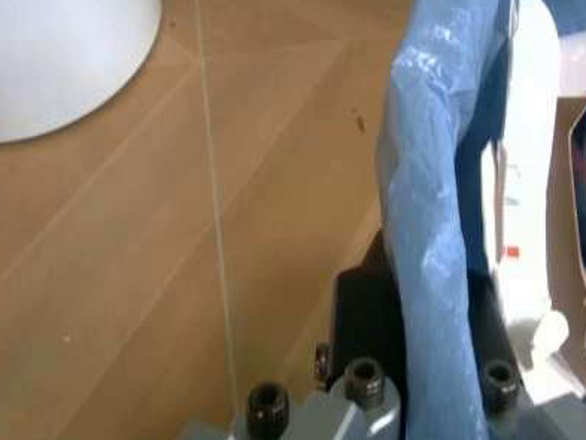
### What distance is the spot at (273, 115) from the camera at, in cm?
about 63.5 centimeters

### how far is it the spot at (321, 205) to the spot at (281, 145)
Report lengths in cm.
about 8.4 centimeters

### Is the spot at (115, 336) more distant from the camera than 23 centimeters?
yes

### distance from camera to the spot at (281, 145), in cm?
about 61.3 centimeters

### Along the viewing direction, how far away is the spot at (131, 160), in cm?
about 60.5 centimeters

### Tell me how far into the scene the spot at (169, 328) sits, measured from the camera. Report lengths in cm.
about 50.8 centimeters

